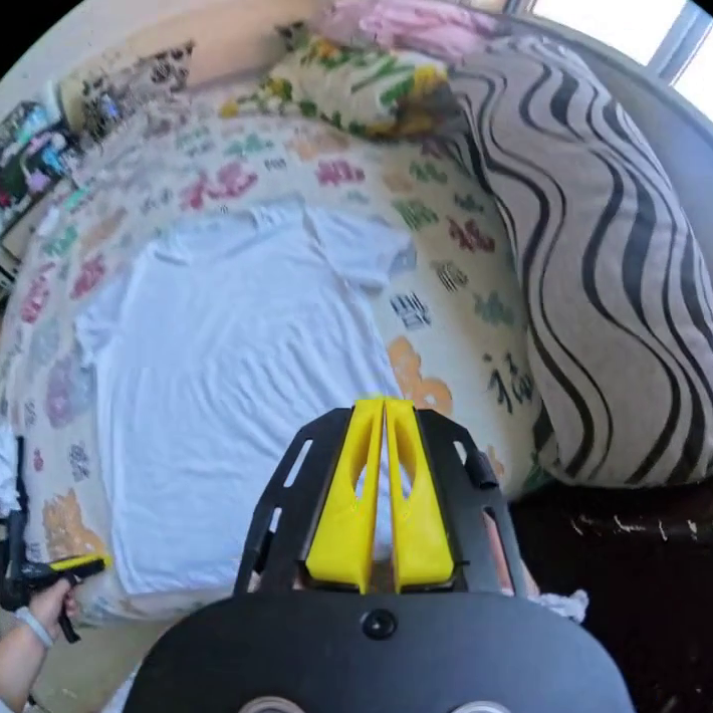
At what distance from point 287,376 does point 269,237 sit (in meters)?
0.297

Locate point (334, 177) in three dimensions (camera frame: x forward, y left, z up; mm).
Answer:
(631, 60, 440)

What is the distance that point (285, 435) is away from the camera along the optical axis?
1.274 feet

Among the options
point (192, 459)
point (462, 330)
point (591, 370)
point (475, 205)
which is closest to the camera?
point (591, 370)

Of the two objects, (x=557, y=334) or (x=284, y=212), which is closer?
(x=557, y=334)

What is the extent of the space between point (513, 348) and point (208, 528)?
0.580 metres

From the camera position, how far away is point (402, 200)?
23.88 inches

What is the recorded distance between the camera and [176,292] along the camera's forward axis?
48.3 centimetres

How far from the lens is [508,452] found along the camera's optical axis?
0.385m

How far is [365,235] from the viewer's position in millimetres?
544

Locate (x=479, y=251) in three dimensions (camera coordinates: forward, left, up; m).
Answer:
(0.558, -0.256, 0.234)

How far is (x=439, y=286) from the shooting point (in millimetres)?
506

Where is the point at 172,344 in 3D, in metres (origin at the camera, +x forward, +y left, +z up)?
(0.442, 0.321, 0.031)

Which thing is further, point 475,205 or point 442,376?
point 475,205

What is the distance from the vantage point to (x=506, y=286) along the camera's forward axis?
1.715 feet

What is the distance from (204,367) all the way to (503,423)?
491 millimetres

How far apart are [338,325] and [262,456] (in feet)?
0.762

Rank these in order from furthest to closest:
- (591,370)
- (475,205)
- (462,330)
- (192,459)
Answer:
(475,205) > (462,330) > (192,459) > (591,370)

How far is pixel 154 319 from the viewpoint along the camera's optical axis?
0.462 m

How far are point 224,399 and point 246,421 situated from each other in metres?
0.052

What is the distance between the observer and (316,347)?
1.453 ft

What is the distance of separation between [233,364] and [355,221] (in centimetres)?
36.9
